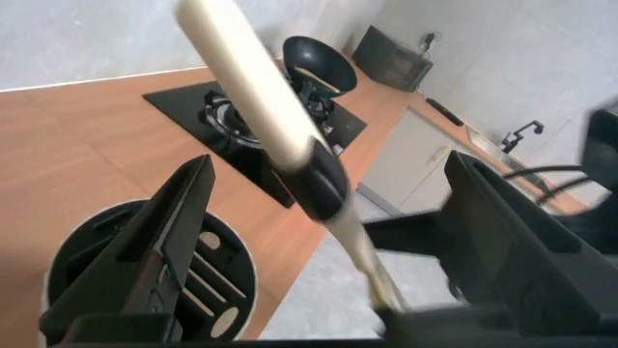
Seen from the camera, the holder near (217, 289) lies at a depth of 23.2 centimeters.
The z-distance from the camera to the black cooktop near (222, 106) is 71.2 centimeters.
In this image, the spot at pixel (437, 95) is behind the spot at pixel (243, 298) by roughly 159.0 centimeters.
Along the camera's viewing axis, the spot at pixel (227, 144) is 66.6 centimeters out.
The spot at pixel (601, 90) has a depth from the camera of 149.5 centimeters.
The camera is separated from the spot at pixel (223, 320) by 21.8 centimeters.
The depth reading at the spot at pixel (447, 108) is 179.0 centimeters.
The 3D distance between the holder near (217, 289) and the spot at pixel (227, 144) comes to 47.1 centimeters.
